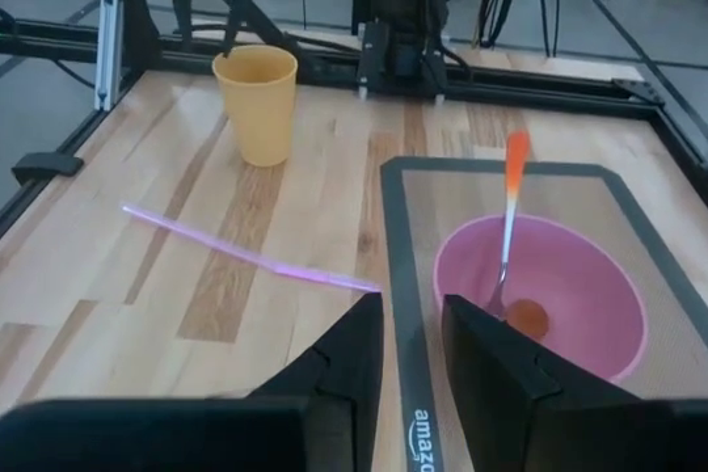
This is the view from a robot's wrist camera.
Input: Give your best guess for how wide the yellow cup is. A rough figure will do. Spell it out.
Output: Seven centimetres
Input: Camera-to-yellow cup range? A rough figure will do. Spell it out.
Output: Forty-four centimetres
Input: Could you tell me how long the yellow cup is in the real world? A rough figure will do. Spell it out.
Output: Twelve centimetres
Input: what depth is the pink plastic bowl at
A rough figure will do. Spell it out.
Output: Thirty-five centimetres
